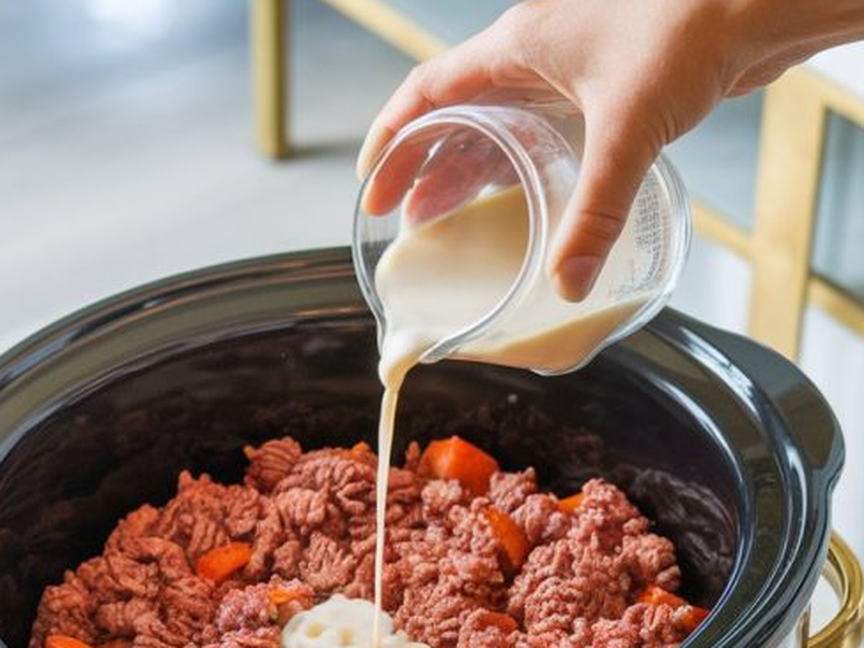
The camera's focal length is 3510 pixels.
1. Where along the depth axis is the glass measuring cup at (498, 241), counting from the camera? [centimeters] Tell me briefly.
The estimated depth of the glass measuring cup at (498, 241) from the camera is 128.7 centimeters.
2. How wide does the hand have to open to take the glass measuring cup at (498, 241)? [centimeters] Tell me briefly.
The true width of the glass measuring cup at (498, 241) is 9.4 centimeters.
